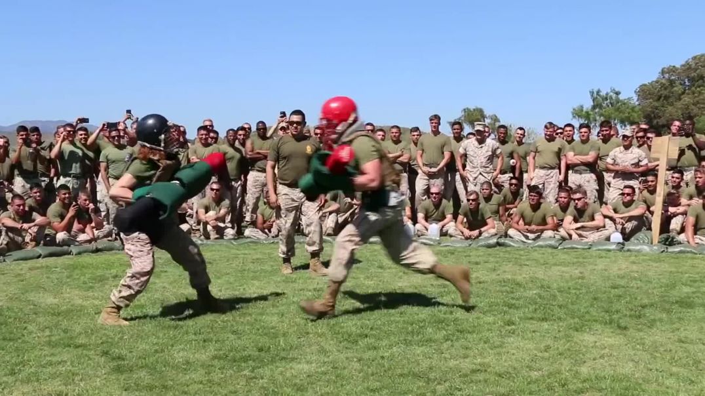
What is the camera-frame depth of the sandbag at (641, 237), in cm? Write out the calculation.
Edge pixels: (628, 240), (651, 243)
True size across the view ≈ 35.0 cm
Size in pixels = sqrt((651 - 628)^2 + (243 - 240)^2) = 23 px
Focal length ≈ 780 px
Distance from the camera = focal length * true size / size in pixels = 780 * 35.0 / 23 = 1187.0 cm
